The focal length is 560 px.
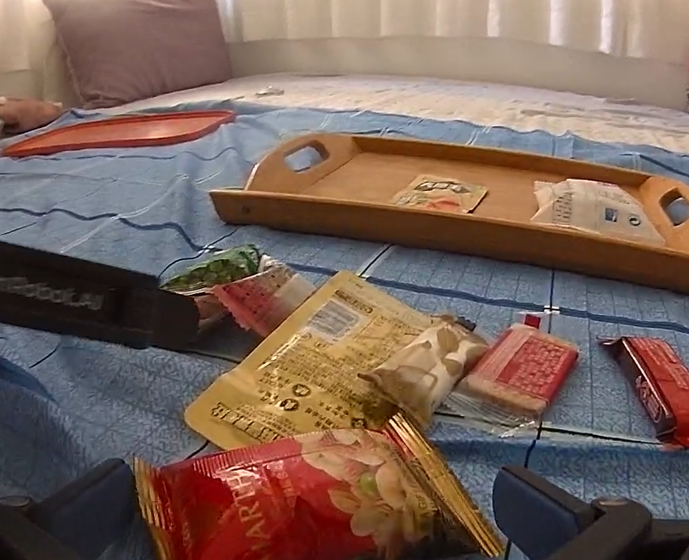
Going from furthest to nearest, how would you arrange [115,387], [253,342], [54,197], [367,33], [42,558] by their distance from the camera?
[367,33], [54,197], [253,342], [115,387], [42,558]

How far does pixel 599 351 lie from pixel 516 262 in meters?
0.12

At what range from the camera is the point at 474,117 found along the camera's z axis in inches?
38.91

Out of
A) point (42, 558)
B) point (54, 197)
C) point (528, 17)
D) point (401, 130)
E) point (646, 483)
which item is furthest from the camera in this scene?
point (528, 17)

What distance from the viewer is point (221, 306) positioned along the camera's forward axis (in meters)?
0.25

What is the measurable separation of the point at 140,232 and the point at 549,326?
28.1 cm

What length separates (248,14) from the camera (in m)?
1.81

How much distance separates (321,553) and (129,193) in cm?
45.2

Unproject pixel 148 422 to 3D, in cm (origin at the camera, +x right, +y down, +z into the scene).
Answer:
(-7.4, 5.3, 20.2)

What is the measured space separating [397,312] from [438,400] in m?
0.07

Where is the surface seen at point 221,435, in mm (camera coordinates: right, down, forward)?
(-41, 51, 180)

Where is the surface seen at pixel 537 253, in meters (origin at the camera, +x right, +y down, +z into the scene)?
(0.123, -0.018, 0.348)

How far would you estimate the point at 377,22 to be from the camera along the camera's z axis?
1.70 m

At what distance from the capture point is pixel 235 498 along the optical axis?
114 mm

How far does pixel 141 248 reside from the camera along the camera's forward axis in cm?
36.1

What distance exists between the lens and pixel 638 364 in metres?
0.22

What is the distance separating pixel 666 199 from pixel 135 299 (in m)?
0.47

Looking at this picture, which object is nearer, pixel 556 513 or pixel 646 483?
pixel 556 513

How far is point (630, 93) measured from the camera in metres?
1.51

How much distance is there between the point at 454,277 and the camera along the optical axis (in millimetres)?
331

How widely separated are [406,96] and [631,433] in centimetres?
114.6

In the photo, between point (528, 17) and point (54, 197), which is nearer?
point (54, 197)
